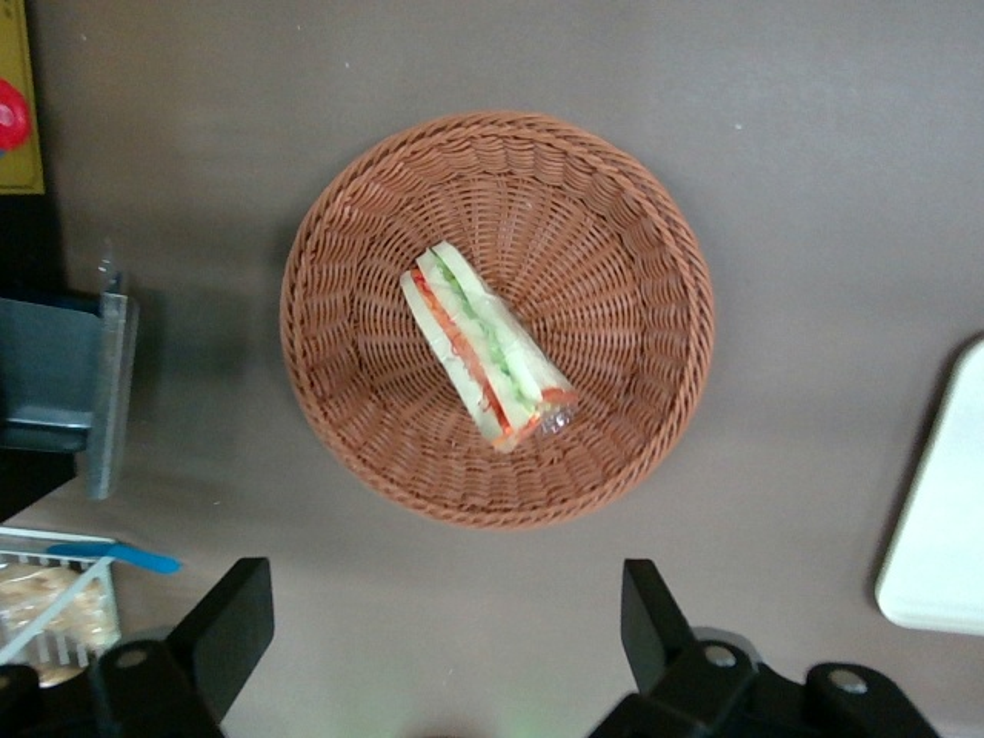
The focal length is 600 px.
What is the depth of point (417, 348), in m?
0.455
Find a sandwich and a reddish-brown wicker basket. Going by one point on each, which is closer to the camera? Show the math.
Sandwich: at (483, 351), depth ≈ 36.7 cm
Reddish-brown wicker basket: at (646, 309), depth ≈ 43.3 cm
Compare the depths: 36.7 < 43.3
Closer to the camera: sandwich
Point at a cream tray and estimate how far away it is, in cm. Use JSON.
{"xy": [937, 521], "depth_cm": 48.9}
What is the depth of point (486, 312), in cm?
38.1
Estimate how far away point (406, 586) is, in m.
0.551
